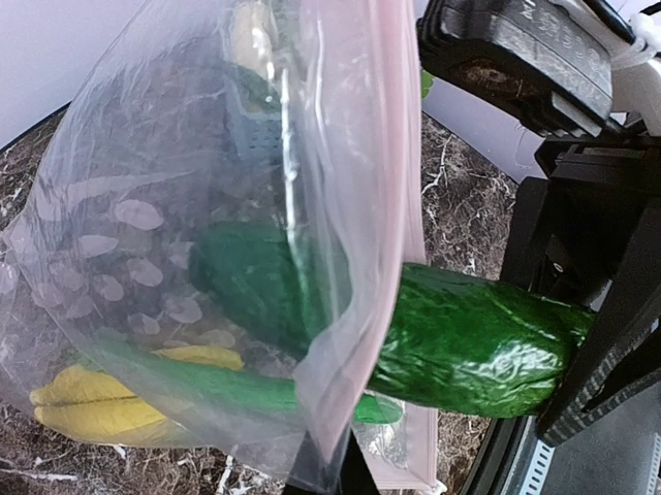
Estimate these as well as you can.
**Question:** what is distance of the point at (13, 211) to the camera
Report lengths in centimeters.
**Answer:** 30.4 centimeters or so.

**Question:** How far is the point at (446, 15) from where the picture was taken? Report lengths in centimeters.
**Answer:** Looks like 6.4 centimeters.

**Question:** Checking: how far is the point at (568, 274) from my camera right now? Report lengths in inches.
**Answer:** That's 5.2 inches.

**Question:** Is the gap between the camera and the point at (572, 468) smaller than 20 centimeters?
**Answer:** No.

